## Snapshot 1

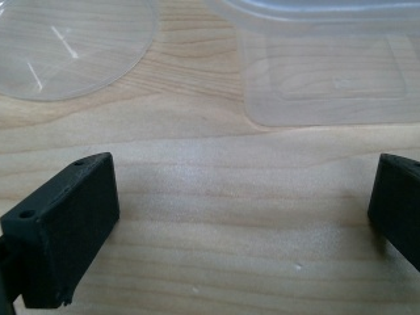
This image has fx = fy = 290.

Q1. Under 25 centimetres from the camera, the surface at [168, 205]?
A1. Yes

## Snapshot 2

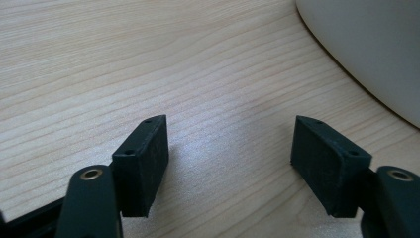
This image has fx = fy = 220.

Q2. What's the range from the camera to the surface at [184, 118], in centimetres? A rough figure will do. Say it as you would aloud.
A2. Twelve centimetres

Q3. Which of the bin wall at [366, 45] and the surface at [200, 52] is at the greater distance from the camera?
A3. The surface at [200, 52]

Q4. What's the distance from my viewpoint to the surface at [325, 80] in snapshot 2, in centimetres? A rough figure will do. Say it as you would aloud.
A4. Thirteen centimetres

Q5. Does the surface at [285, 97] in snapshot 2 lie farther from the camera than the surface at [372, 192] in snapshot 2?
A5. Yes

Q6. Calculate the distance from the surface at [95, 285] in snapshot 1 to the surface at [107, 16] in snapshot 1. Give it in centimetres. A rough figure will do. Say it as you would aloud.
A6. Twelve centimetres

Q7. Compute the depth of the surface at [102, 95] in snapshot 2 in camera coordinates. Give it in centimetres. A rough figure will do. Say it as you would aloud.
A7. Twelve centimetres

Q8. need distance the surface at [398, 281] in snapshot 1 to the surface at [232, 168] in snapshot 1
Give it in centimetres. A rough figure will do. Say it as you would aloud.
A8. Seven centimetres

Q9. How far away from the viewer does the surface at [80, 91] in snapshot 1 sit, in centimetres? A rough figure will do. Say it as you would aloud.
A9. Twelve centimetres

